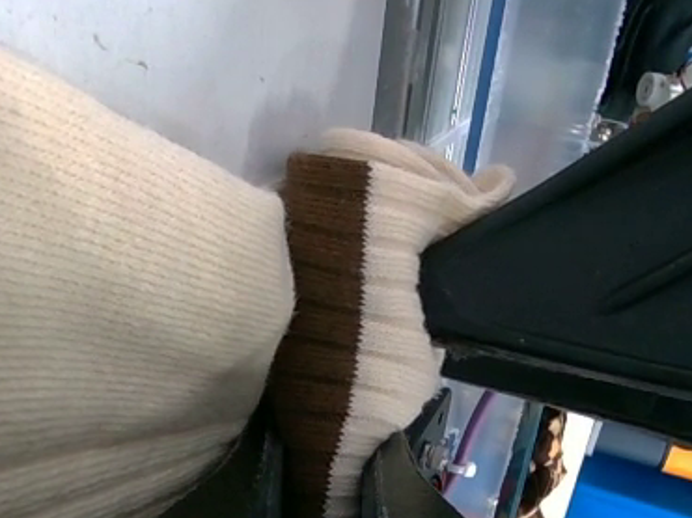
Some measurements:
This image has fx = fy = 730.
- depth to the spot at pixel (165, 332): 3.4 inches
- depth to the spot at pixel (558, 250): 4.9 inches
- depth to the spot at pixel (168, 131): 4.0 inches
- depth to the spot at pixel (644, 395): 6.3 inches
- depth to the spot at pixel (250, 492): 3.7 inches
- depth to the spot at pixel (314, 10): 5.2 inches
